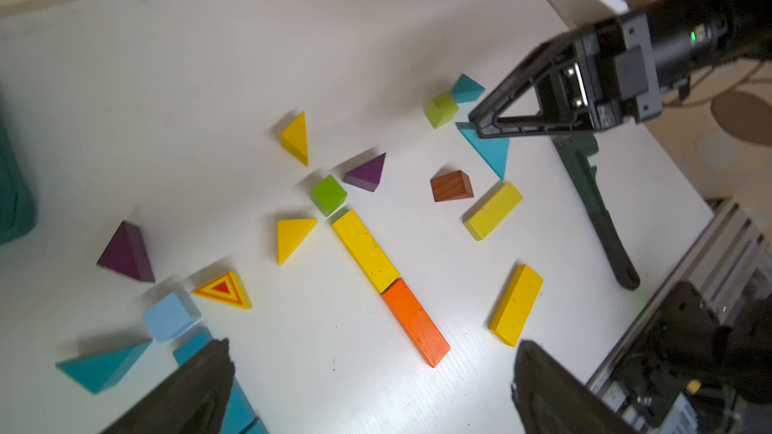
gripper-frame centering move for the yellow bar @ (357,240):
left by 1.7 centimeters; down by 10.6 centimeters
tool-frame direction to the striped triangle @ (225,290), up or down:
down
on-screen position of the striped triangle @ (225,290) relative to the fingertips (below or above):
above
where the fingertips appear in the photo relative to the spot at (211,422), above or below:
above
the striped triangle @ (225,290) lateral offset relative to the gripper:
left by 13.9 centimeters
